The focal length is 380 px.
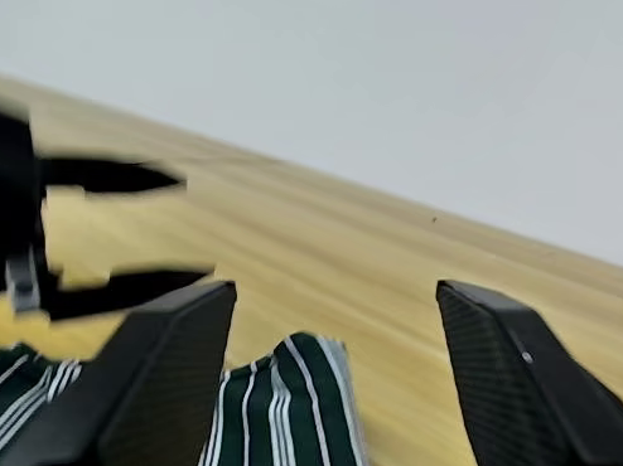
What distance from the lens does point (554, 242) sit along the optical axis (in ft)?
1.792

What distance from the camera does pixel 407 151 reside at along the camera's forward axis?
1.939 ft

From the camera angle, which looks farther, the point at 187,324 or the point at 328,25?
the point at 328,25

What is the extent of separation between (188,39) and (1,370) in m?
0.674

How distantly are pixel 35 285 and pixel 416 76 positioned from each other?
0.521m

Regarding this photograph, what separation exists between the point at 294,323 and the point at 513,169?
395 millimetres

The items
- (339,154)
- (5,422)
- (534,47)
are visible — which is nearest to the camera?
(5,422)

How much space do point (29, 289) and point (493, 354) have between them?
0.705 feet

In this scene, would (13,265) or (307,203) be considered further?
(307,203)

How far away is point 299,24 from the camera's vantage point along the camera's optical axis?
61.6 cm

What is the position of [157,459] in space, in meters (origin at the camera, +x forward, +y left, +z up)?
(0.059, 0.025, -0.037)

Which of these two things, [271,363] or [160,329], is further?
[271,363]

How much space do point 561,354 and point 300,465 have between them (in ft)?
0.539

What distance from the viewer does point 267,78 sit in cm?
67.1

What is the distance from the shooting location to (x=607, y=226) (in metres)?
0.511

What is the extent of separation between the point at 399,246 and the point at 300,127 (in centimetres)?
29.2

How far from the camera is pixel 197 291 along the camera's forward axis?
3.42 inches

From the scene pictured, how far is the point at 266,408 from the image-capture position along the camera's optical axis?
21.0 cm

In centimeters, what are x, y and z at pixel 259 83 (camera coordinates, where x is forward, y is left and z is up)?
(68.2, 9.1, 25.7)

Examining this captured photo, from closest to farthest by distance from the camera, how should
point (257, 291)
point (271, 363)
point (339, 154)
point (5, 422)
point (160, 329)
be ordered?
1. point (160, 329)
2. point (5, 422)
3. point (271, 363)
4. point (257, 291)
5. point (339, 154)

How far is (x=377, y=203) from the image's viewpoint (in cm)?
60.5

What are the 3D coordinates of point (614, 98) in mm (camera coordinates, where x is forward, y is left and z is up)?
(466, -351, 155)

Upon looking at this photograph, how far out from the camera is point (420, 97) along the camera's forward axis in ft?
1.835
